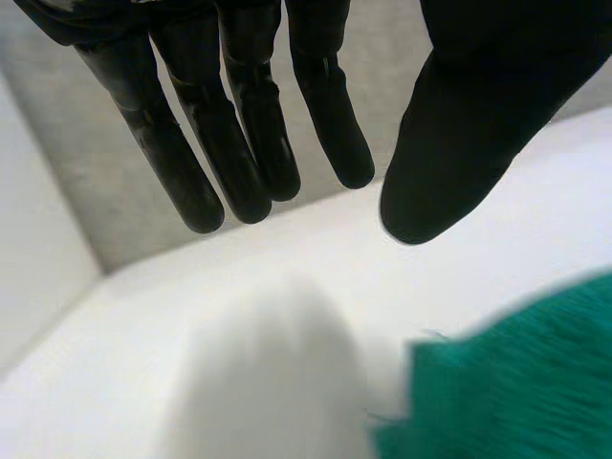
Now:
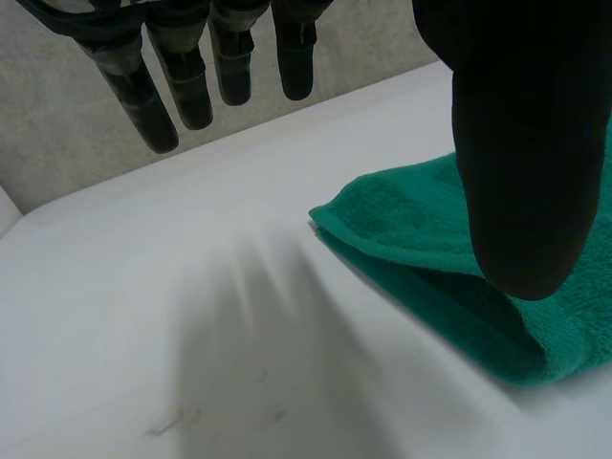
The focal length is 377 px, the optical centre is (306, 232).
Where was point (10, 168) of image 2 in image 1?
[100, 223]
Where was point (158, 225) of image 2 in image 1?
[283, 315]
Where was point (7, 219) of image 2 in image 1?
[87, 281]
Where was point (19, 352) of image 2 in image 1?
out of view
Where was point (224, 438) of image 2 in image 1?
out of view
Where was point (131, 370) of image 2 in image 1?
out of view
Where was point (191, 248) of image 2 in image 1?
[364, 377]
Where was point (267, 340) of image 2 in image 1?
out of view
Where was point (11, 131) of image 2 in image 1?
[108, 181]
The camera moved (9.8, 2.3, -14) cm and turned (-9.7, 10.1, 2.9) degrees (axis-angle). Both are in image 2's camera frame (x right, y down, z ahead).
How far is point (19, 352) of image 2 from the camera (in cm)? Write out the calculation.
Match in image 1: out of view, so can't triangulate
Depth by eye ≈ 25.7 cm
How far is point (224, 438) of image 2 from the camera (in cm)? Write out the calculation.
Match in image 1: out of view, so can't triangulate
Depth by eye ≈ 15.6 cm
